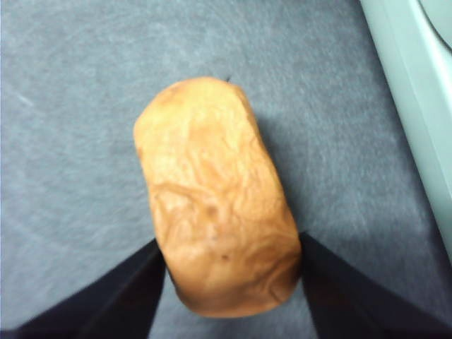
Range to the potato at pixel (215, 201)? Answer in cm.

Roughly 9.9 cm.

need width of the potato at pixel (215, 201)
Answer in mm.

Roughly 43 mm.

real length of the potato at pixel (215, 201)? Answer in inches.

Roughly 3.3 in.

